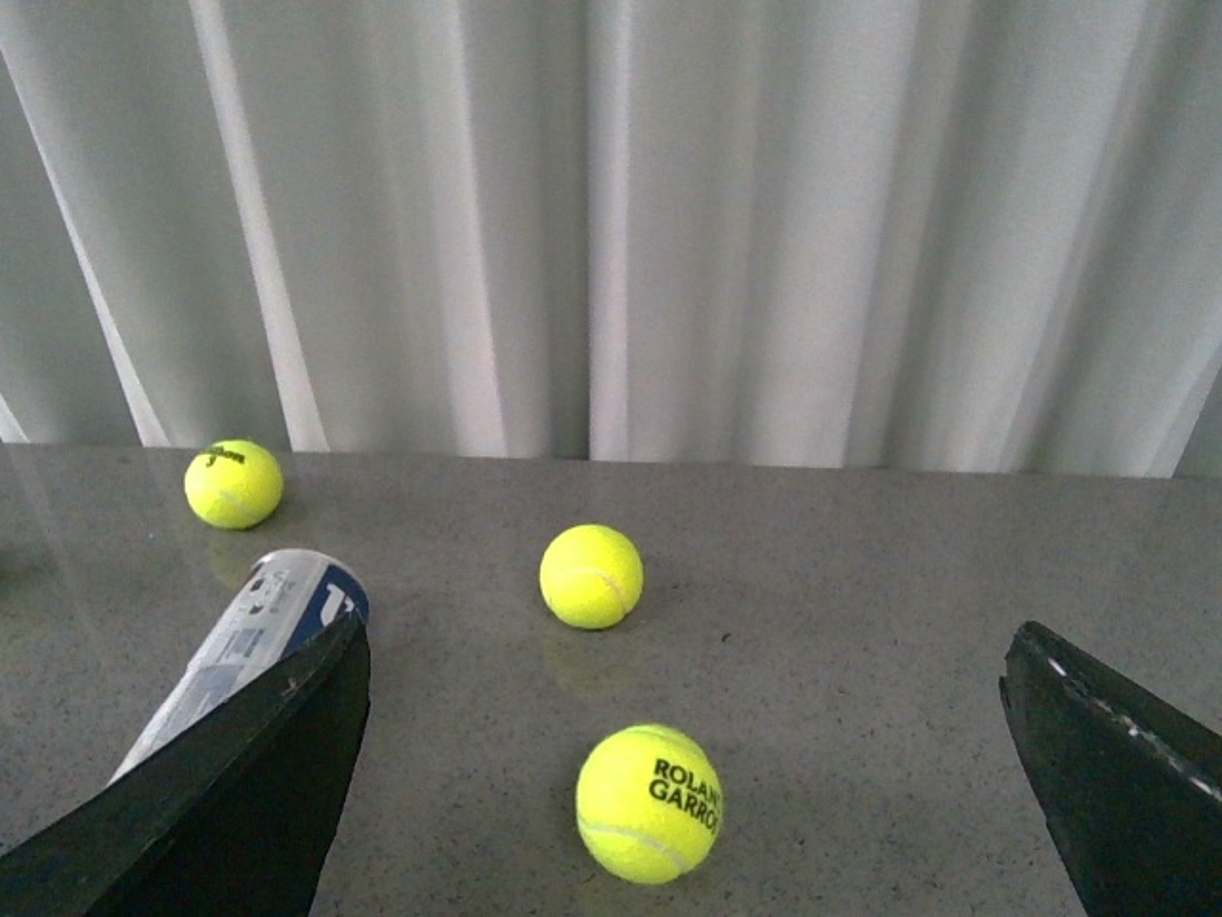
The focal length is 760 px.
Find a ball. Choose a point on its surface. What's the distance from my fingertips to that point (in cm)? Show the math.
Where the fingertips would meet: pixel (671, 638), depth ≈ 10.0 cm
Ball: pixel (652, 803), depth ≈ 32.7 cm
Ahead = object depth − fingertip depth = 32.7 − 10.0 = 22.7 cm
Right of the fingertips ≈ 1.0 cm
Down from the fingertips ≈ 12.2 cm
Distance = √(ahead² + right² + down²) = √(22.7² + 1.0² + 12.2²) = 25.8 cm
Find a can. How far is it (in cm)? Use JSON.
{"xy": [294, 591], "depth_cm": 42.6}
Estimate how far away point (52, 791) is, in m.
0.395
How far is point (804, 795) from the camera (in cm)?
39.6
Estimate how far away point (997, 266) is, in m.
0.605
